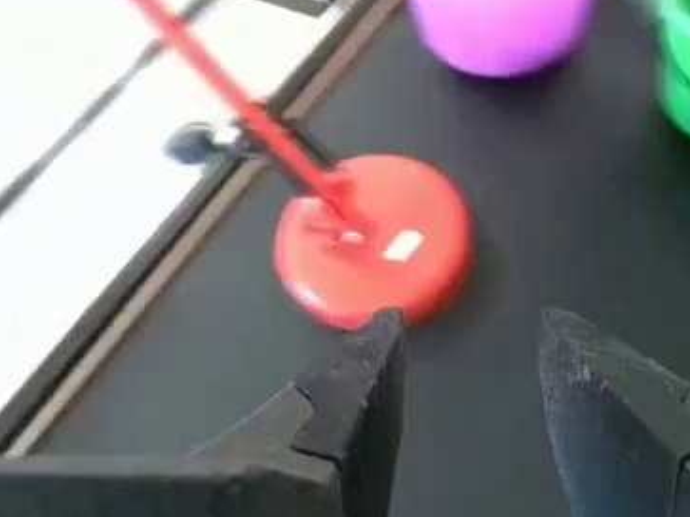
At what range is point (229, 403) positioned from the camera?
0.466m

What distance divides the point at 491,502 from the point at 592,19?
1.455 ft

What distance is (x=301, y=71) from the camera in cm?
60.1

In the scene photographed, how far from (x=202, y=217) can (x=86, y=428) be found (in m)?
0.188

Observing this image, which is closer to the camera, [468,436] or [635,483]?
[635,483]

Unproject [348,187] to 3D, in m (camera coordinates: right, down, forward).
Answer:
(0.004, -0.049, 0.422)

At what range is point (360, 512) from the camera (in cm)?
6.5

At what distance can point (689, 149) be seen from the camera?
1.530ft

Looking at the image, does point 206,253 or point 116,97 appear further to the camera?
point 116,97

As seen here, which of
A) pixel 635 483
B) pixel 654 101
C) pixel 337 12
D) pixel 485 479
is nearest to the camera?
pixel 635 483

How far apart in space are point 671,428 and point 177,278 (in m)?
0.501

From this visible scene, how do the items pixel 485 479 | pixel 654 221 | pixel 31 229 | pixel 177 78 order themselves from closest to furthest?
pixel 485 479 → pixel 654 221 → pixel 31 229 → pixel 177 78

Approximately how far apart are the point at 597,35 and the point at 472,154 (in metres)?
0.178

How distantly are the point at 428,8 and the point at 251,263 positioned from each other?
0.257 metres

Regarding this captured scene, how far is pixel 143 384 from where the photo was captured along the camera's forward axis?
49.2 cm

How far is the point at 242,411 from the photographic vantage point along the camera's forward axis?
0.461 metres

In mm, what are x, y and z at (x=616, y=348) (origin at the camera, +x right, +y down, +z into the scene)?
(38, 13, 83)

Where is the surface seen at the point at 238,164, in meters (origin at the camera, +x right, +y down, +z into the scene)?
(-0.094, -0.086, 0.571)

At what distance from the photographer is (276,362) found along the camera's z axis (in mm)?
472

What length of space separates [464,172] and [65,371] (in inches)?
13.92

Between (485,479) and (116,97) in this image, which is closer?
(485,479)

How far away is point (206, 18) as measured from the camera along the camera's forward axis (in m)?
2.113

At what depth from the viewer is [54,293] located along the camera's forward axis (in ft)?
5.561
